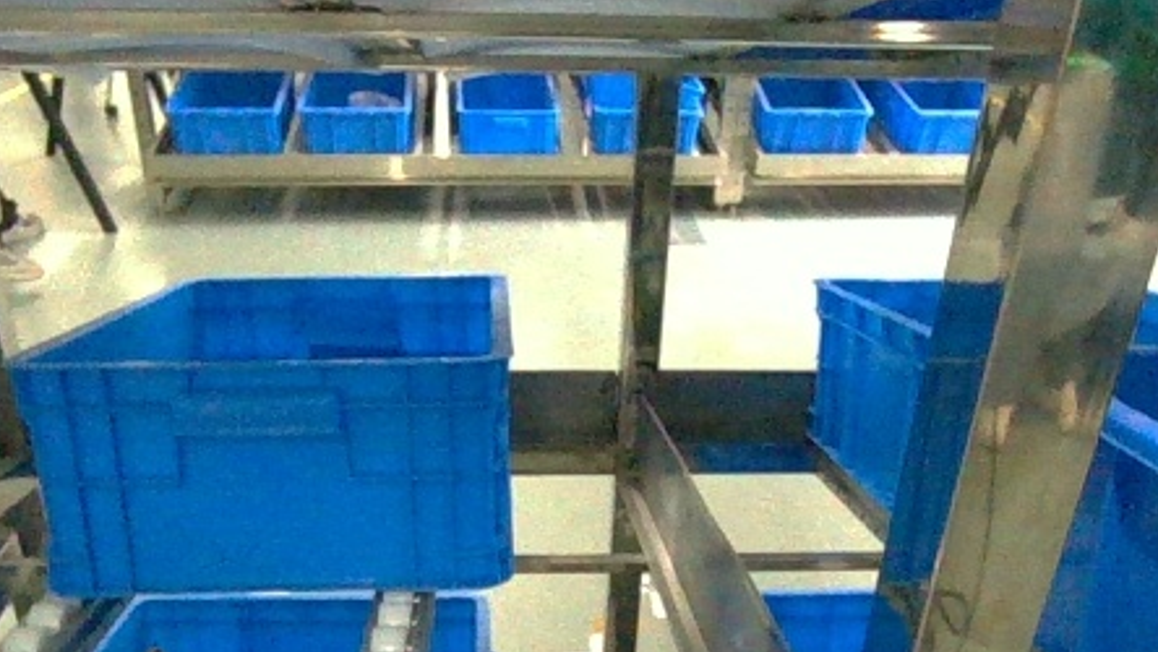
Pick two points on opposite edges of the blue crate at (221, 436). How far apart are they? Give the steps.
Real span ≈ 30.1 cm
Endpoints: (33, 440), (508, 430)
Span in the image = √((508 − 33)² + (440 − 430)²) = 475 px
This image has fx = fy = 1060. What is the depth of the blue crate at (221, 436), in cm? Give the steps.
Depth = focal length × real span ÷ span in the image = 1060 × 30.1 ÷ 475 = 67.2 cm
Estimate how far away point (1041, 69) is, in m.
0.248
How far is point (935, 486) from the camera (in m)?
0.306
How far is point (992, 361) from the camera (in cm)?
27.8
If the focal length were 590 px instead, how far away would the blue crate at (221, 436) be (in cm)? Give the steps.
Depth = focal length × real span ÷ span in the image = 590 × 30.1 ÷ 475 = 37.4 cm
